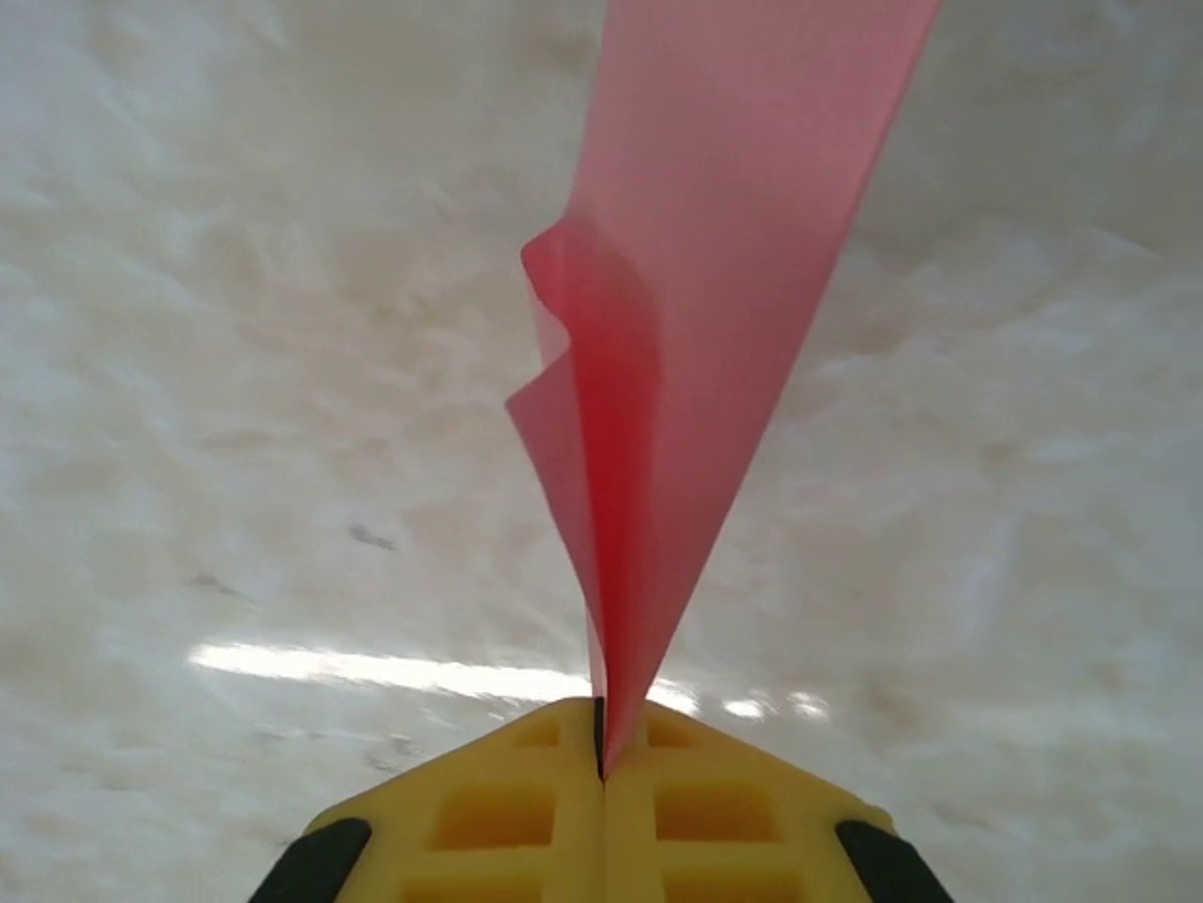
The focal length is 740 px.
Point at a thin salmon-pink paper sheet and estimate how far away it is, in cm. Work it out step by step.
Position in the image: (741, 113)
Endpoints: (533, 289), (780, 389)
Apparent size = √((780 - 533)² + (389 - 289)²) = 266 px
Physical size ≈ 7.8 cm
Depth = focal length · physical size / apparent size = 740 · 7.8 / 266 = 21.7 cm
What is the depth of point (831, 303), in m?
0.213
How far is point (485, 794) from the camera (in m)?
0.070
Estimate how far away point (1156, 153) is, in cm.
20.3
